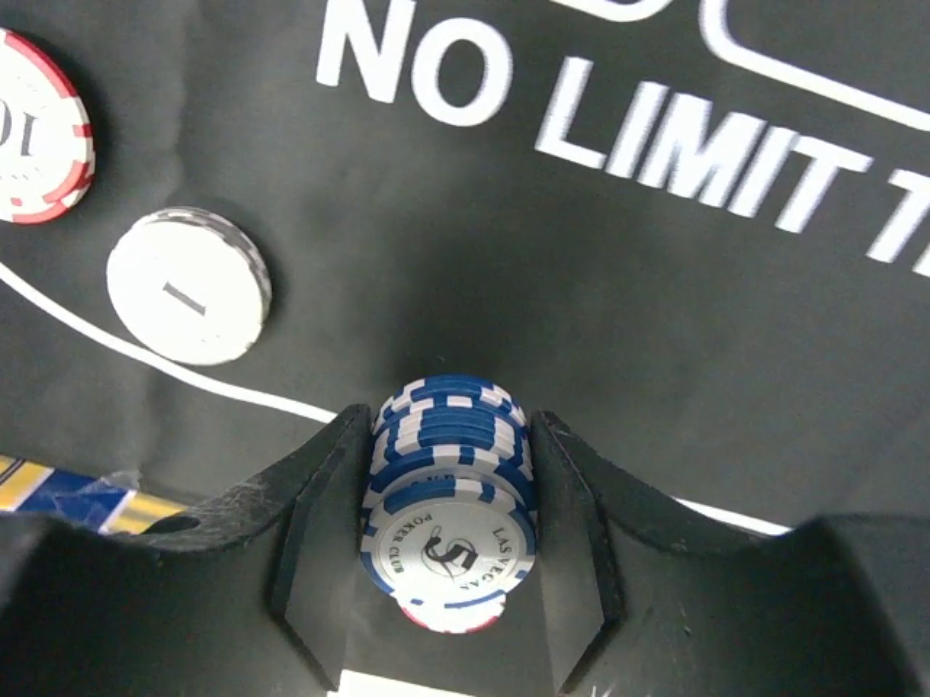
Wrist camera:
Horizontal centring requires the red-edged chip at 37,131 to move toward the right.
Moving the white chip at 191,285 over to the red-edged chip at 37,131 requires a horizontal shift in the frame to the left.
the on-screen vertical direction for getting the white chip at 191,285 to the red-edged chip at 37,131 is up
